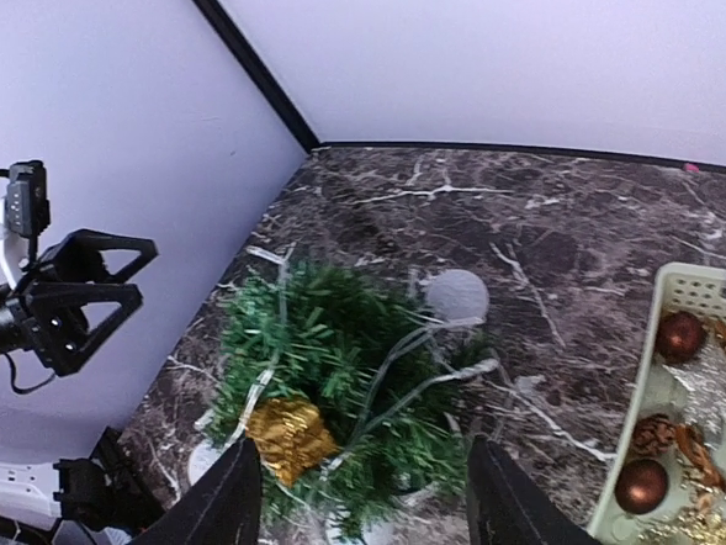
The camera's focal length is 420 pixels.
Question: Is the dark red bauble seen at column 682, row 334 farther from the left or right edge of the photo?
Answer: Left.

Question: If you push the dark red bauble sideways from its right side, as seen from the camera, does it move toward the gripper or away from the gripper?
Answer: Toward the gripper.

Question: Gripper's leading side when heading for the star, camera view: right or left?
Answer: Right.

Question: From the wrist camera's view, which side of the star faces away from the gripper: left or right?
Answer: Right.

